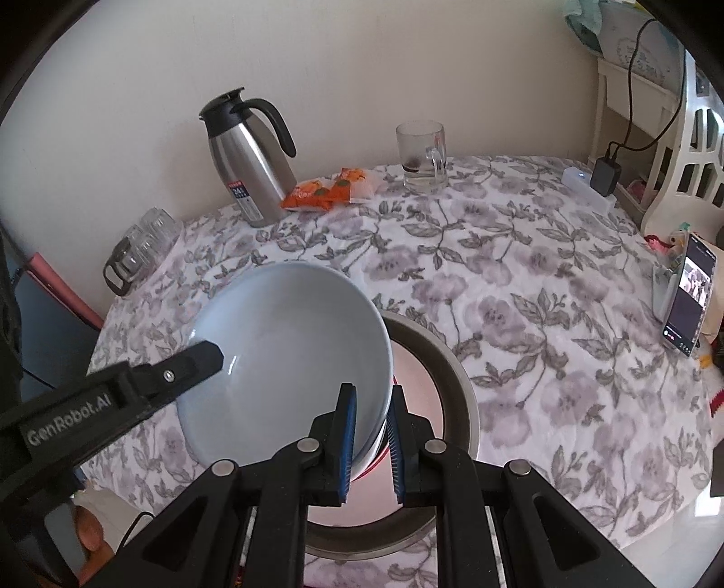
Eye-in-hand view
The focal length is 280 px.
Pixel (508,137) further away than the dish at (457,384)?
yes
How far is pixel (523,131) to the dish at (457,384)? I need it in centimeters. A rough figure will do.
I get 58 centimeters.
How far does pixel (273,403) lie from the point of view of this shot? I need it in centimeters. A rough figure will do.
The depth is 15 centimeters.
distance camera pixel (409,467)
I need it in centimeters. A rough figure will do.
7 centimeters or so.
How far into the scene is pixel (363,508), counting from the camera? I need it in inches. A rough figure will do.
It's 7 inches away.
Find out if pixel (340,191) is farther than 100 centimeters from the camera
no
